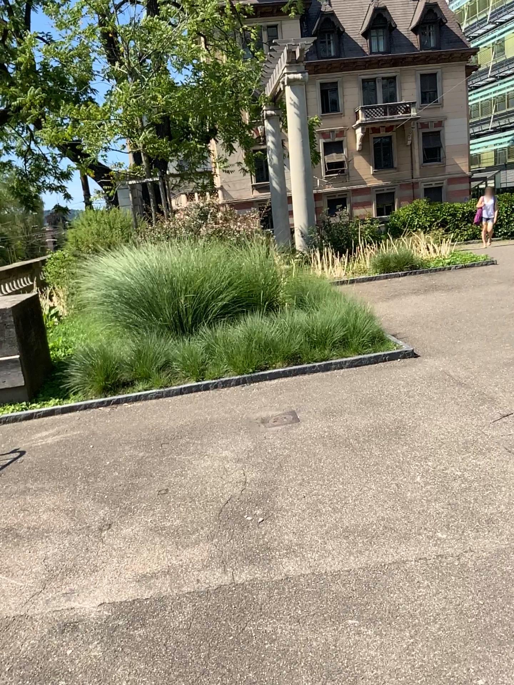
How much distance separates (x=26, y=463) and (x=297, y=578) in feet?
7.93

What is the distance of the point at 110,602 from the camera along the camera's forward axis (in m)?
2.41

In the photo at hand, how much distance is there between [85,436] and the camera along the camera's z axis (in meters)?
4.41

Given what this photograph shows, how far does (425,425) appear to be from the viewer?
12.3 ft

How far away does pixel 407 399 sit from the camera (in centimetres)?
428

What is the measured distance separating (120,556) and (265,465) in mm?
1062

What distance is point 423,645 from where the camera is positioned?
1.93 meters

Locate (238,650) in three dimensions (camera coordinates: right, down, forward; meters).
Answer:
(-0.06, 1.11, 2.03)

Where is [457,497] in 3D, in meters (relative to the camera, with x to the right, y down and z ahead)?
(0.98, 0.79, 2.79)

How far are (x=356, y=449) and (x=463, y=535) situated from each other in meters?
1.09

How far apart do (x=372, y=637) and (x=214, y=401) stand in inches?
122

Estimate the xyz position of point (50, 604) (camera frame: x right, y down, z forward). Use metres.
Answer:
(-0.87, 1.15, 2.45)

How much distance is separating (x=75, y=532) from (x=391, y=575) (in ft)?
5.40

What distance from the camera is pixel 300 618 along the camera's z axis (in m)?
2.15

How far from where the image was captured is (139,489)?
339 cm

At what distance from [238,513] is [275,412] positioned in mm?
1517

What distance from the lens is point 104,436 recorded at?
4.38 metres

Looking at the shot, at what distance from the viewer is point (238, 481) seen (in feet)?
10.9
